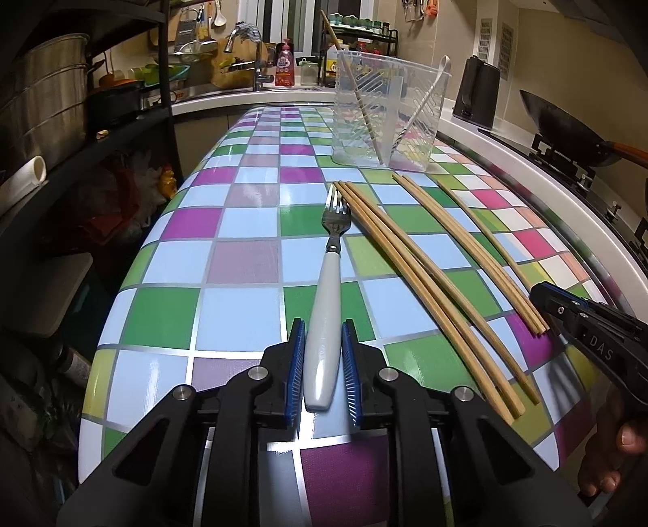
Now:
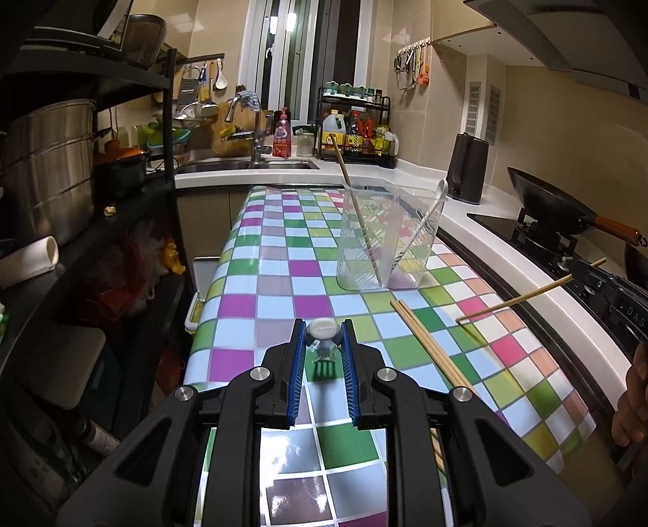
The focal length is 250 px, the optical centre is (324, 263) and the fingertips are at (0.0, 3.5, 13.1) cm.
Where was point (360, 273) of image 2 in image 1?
[357, 154]
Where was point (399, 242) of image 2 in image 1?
[399, 122]
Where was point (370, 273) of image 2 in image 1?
[370, 155]
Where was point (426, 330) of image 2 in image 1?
[438, 204]
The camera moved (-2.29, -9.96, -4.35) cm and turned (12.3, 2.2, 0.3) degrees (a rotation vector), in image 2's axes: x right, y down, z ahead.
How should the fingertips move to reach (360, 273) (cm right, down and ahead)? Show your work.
Same point in image 1: (357, 154)
Lens distortion: too large to triangulate
Depth ≈ 36.5 cm
Right of the camera = (x − centre x) × depth ÷ focal length = (360 − 324) × 36.5 ÷ 250 = 5.3 cm
Down from the camera = (y − centre y) × depth ÷ focal length = (273 − 263) × 36.5 ÷ 250 = 1.5 cm
From the fingertips = (right, down, depth) − fingertips = (5.3, 1.5, 36.5) − (0.0, 3.5, 13.1) = (5.3, -2.0, 23.4) cm
Between the fingers? no
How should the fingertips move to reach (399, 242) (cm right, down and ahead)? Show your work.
Same point in image 1: (399, 122)
Lens distortion: too large to triangulate
Depth ≈ 34.7 cm
Right of the camera ≈ 10.9 cm
Down from the camera ≈ -3.1 cm
From the fingertips = (right, down, depth) − fingertips = (10.9, -3.1, 34.7) − (0.0, 3.5, 13.1) = (10.9, -6.6, 21.6) cm
Between the fingers? no
